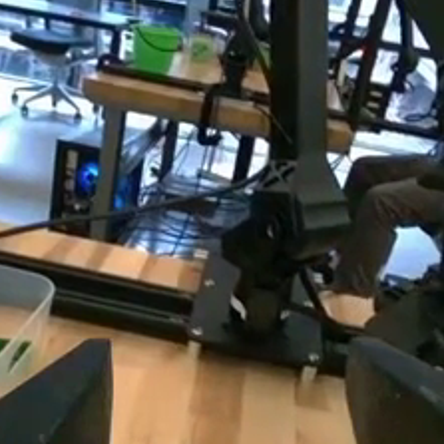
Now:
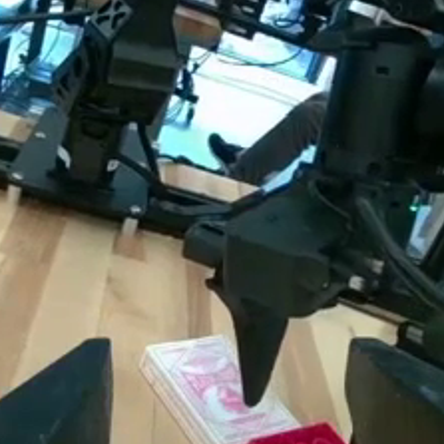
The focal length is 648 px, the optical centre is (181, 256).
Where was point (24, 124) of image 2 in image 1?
[190, 269]
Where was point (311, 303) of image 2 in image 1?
out of view
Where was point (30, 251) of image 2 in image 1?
[218, 410]
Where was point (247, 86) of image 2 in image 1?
hidden
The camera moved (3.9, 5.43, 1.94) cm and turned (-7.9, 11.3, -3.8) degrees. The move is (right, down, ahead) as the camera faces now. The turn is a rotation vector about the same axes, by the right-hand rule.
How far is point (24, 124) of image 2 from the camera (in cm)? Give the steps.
In image 1: (190, 269)
Lens distortion: small
Without the rotation = (190, 269) rotated by (7.9, -11.3, 3.8) degrees = (62, 175)
Parallax in y = 175 - 124 = 51 px
Pixels from centre = 175 - 256 = -81 px
Depth = (focal length · move down - pixels from centre · move ahead) / parallax = (648 · 5.43 - (-81) · 1.94) / 51 = (3518.64 - (-157.14)) / 51 = 3675.78 / 51 = 72.1 cm
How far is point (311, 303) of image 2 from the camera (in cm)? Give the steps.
In image 1: out of view, so can't triangulate
Estimated depth ≈ 27.3 cm
